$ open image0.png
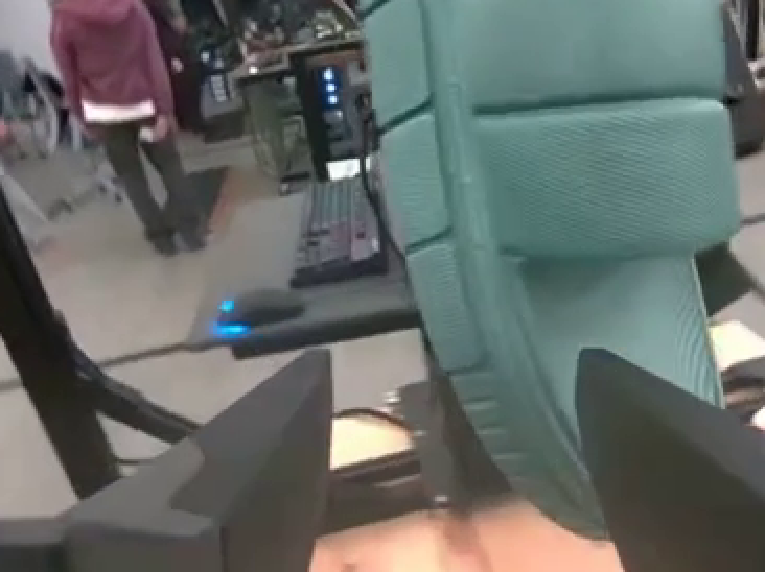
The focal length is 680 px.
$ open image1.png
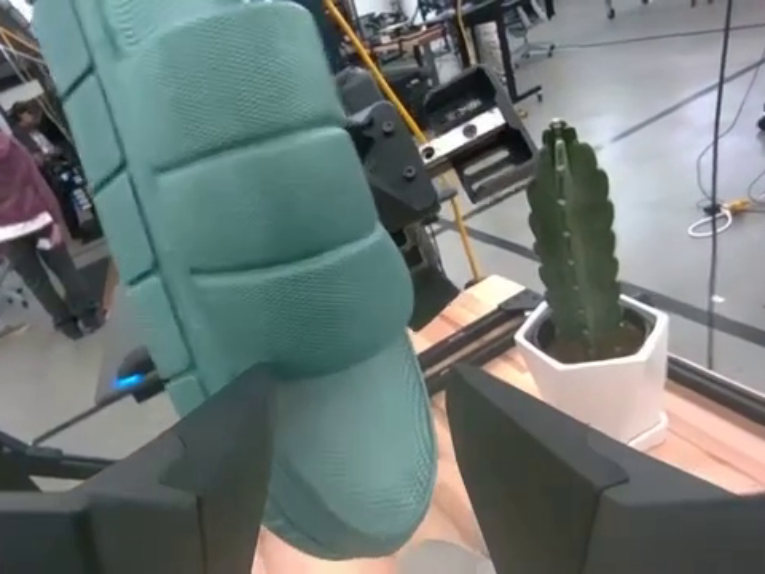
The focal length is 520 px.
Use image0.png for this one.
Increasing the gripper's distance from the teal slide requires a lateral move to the left.
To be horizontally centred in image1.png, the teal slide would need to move right.
